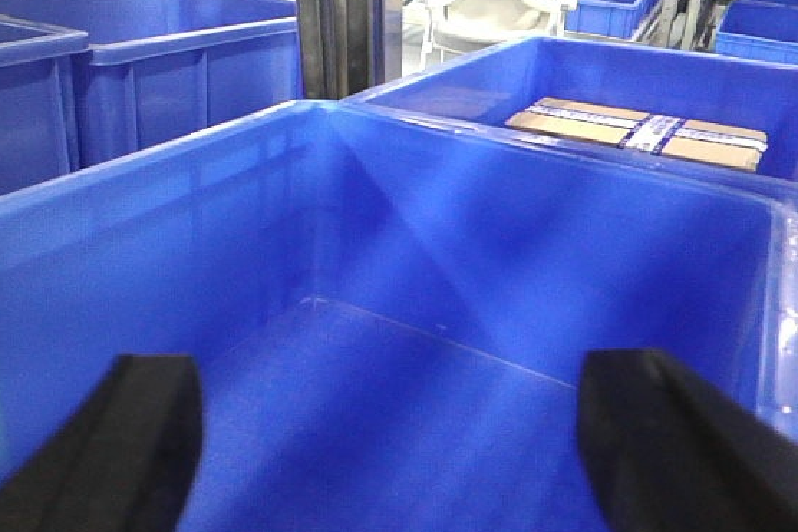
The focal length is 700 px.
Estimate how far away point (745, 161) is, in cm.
67.5
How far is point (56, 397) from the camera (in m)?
0.354
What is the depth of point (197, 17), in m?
1.043
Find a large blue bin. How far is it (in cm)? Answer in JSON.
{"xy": [388, 310], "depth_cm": 52.3}
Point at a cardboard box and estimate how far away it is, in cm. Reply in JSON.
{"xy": [670, 136], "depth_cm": 73.7}
